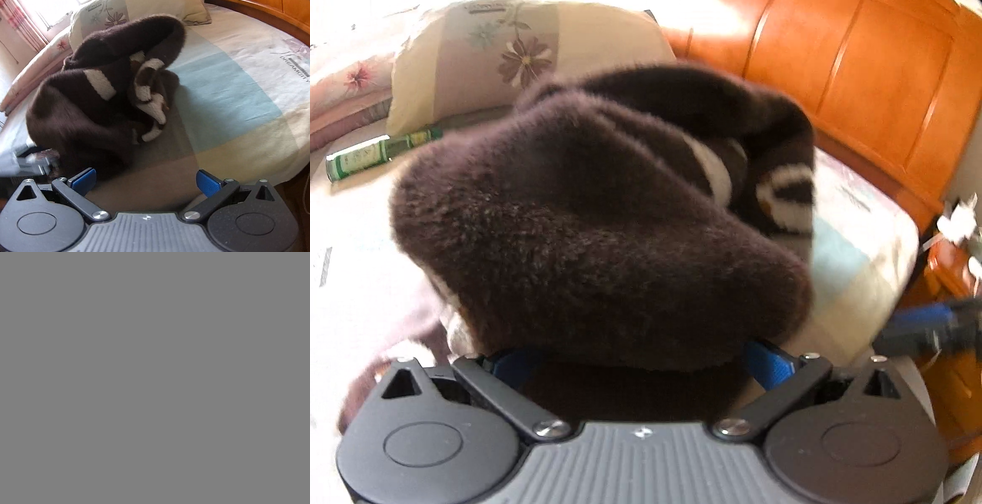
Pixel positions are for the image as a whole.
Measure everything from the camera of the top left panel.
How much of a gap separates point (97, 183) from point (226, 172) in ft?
0.714

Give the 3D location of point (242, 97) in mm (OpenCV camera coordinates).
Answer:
(161, -54, 252)

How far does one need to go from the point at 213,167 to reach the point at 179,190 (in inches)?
2.40

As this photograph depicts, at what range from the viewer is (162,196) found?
0.212m

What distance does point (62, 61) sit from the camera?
0.827 metres

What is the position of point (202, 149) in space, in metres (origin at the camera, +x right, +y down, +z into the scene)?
(0.074, 0.036, 0.230)

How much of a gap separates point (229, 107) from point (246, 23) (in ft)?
1.507

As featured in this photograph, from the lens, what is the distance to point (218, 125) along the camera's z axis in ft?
0.793

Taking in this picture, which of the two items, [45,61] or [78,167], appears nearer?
[78,167]

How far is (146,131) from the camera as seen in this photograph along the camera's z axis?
24.6cm

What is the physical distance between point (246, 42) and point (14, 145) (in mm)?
1026

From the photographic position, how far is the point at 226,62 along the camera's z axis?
1.057 ft

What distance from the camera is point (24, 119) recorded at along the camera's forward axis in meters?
0.638

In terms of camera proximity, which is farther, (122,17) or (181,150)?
(122,17)

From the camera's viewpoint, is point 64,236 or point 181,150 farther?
point 181,150

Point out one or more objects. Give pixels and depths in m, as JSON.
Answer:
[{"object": "bed", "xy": [245, 99], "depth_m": 0.248}]

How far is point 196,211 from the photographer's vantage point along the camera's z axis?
2.30 inches

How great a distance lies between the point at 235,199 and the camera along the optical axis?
0.079 metres
